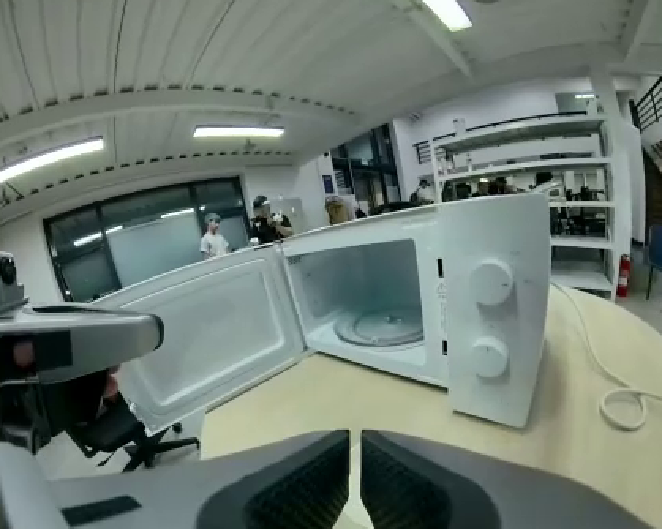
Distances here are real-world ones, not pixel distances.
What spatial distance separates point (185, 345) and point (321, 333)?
0.269 metres

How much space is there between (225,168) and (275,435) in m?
4.763

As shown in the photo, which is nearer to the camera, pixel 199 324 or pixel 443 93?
pixel 199 324

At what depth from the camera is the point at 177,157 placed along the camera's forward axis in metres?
3.647

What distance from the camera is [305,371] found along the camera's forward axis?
451 millimetres

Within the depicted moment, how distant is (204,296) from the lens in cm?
39.8

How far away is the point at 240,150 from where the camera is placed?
168.63 inches

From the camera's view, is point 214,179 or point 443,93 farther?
point 214,179

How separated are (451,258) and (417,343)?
0.203 metres

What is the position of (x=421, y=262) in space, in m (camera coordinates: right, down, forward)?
(0.105, -0.004, 0.270)

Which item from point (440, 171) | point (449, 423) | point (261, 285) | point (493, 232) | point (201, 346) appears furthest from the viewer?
point (440, 171)

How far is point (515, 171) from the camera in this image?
2.260 meters

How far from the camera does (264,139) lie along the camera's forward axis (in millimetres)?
4037

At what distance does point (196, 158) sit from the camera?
387.4 centimetres

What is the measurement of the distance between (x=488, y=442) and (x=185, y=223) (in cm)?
479.2

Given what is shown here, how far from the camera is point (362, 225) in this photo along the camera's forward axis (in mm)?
323

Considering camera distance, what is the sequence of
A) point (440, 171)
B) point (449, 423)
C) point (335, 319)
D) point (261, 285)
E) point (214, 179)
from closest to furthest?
point (449, 423) → point (261, 285) → point (335, 319) → point (440, 171) → point (214, 179)

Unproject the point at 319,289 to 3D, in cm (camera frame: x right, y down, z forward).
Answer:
(-2.6, 5.7, 54.4)

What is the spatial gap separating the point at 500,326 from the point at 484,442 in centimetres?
14.8

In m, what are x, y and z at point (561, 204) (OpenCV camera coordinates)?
(2.363, -0.748, 1.896)

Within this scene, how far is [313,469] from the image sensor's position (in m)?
0.066

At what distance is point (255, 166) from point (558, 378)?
16.938 ft

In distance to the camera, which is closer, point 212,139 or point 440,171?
point 440,171
